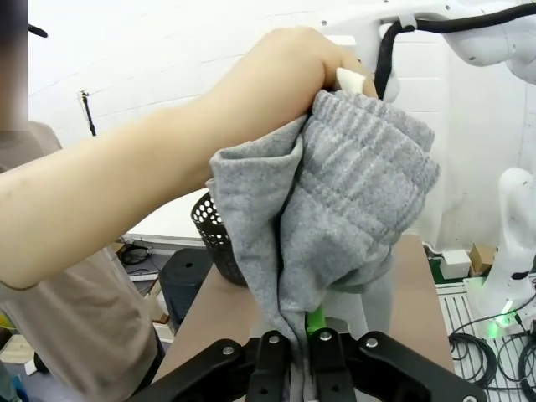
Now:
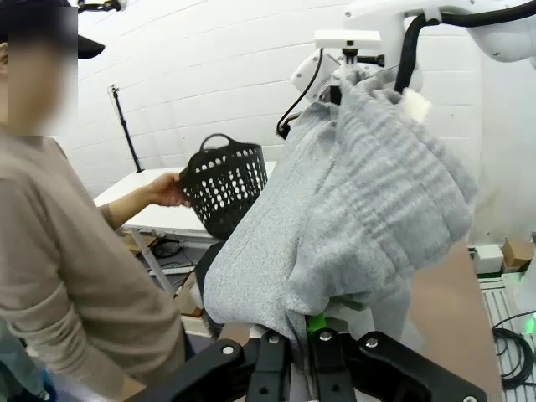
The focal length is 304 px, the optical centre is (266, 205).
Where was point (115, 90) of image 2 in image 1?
[86, 94]
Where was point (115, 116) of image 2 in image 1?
[85, 122]
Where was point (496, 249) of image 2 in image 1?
[463, 254]
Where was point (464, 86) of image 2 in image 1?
[430, 93]
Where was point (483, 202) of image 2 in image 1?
[450, 208]
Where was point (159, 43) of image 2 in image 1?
[129, 49]
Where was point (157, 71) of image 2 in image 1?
[126, 77]
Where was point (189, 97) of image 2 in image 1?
[157, 103]
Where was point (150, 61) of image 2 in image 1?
[120, 67]
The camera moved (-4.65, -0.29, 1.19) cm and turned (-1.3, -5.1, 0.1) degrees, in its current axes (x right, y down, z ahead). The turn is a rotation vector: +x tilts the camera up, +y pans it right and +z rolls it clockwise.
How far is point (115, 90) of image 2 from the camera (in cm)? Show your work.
Match in image 1: (86, 94)
Lens distortion: too large to triangulate
Depth ≈ 153.9 cm
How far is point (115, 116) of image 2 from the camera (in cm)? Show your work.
Match in image 1: (85, 122)
Lens distortion: too large to triangulate
Depth ≈ 194.5 cm
